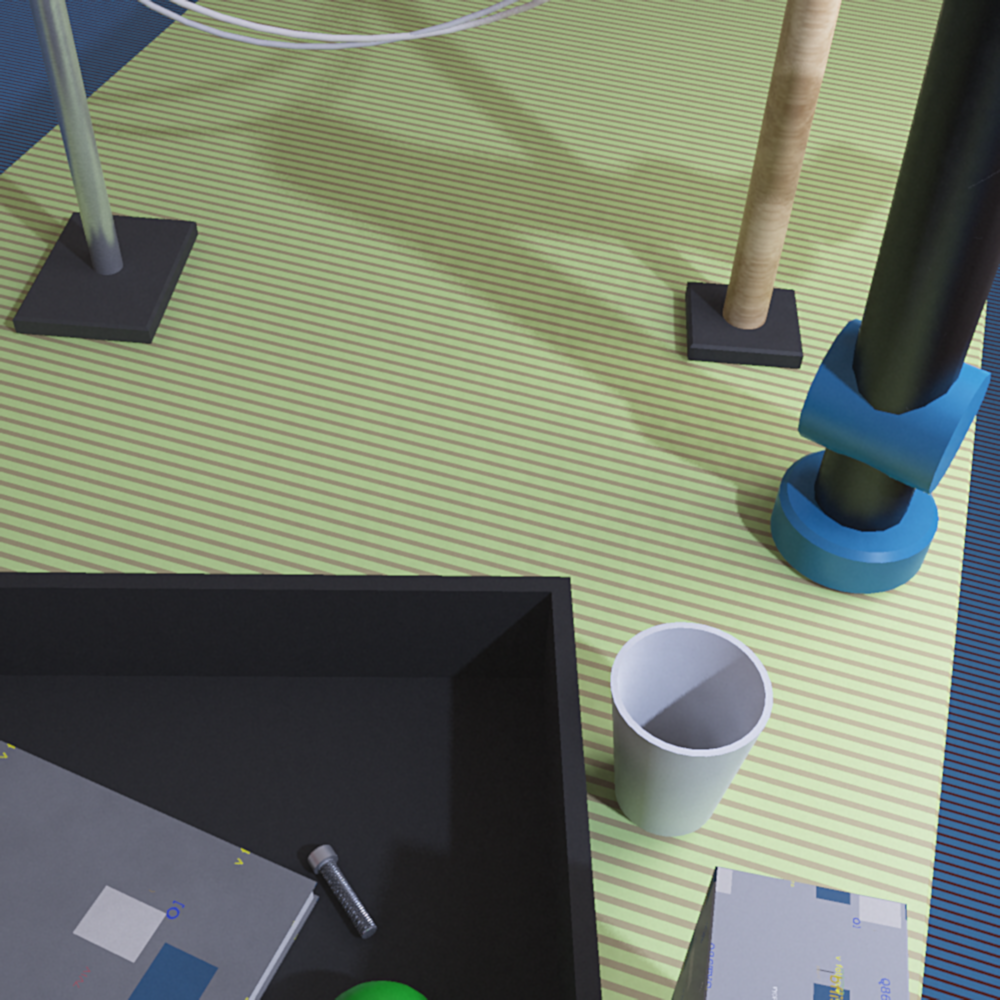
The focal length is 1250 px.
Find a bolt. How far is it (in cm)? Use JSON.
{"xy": [341, 888], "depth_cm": 57.0}
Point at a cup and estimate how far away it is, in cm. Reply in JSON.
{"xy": [687, 710], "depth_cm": 61.7}
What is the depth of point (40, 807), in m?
0.586
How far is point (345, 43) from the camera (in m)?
0.746
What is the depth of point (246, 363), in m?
0.837
